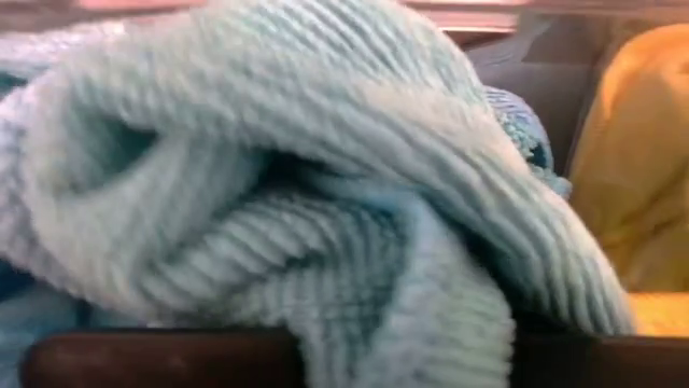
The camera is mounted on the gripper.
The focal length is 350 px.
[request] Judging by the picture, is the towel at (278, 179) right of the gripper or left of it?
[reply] left
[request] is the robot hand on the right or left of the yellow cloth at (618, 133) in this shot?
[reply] left
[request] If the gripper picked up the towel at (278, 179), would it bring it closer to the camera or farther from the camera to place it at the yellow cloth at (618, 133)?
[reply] farther
